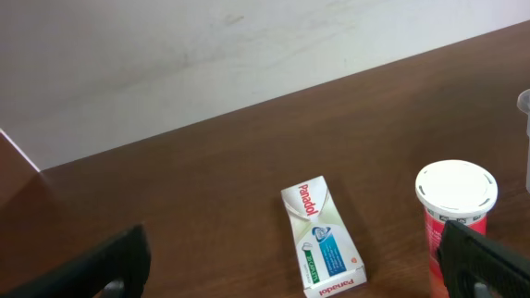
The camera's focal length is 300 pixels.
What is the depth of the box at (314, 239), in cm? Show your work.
Real size ≈ 4.8 cm
Edge pixels: (295, 246), (345, 229)
Apparent size = √((345 − 295)² + (246 − 229)²) = 53 px
Depth = focal length × real size ÷ apparent size = 300 × 4.8 ÷ 53 = 27.2 cm
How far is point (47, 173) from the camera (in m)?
0.635
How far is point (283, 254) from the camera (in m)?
0.301
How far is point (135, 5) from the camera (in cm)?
52.2
